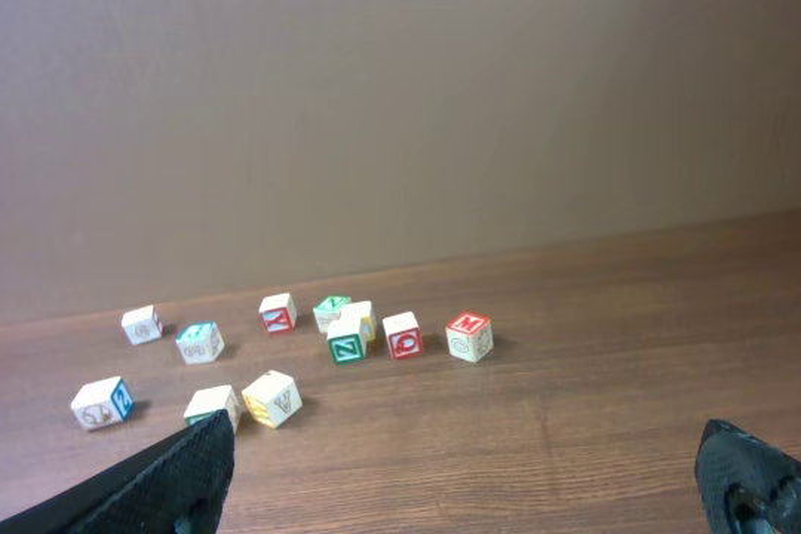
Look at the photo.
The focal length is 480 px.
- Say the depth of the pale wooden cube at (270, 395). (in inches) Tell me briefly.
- Approximately 14.8 inches.
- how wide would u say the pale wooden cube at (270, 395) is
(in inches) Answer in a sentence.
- I'd put it at 1.7 inches.
